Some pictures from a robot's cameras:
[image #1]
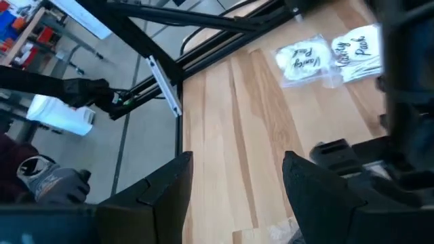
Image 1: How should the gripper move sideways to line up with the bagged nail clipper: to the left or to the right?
Right.
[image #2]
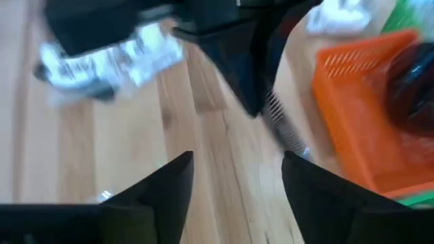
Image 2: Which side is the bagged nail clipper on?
Left.
